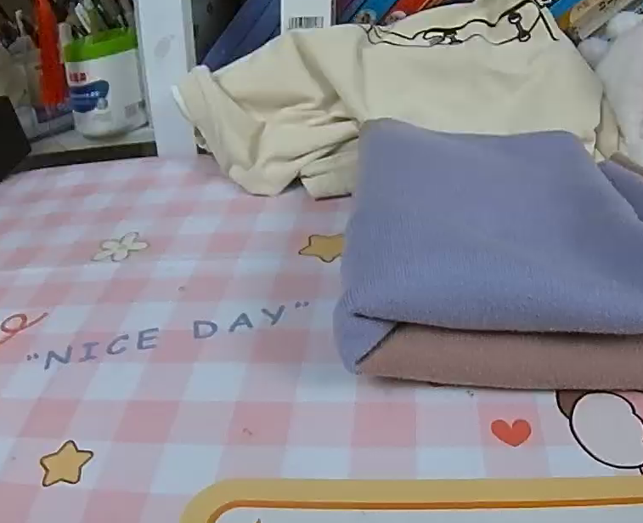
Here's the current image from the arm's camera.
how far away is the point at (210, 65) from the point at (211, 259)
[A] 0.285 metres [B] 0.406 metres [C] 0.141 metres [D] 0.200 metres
A

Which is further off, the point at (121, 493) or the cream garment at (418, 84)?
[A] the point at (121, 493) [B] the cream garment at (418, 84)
B

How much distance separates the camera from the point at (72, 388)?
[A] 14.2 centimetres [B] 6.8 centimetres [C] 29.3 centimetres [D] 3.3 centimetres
C

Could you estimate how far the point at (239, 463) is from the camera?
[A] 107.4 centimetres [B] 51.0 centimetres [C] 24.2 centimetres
C

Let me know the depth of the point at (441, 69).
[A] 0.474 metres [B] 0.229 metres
A

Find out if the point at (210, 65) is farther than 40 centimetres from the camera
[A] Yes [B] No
A

